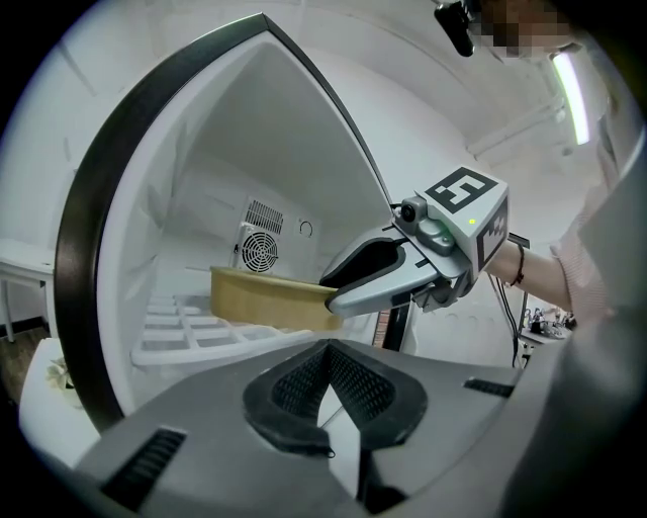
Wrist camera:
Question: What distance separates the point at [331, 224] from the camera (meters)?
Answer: 0.414 m

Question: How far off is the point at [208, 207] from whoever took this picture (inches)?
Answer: 8.1 in

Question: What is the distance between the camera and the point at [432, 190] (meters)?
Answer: 0.127 m

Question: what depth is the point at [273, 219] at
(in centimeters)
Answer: 31.6 cm

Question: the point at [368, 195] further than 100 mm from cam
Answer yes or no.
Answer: yes

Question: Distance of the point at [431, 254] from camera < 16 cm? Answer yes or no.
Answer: yes

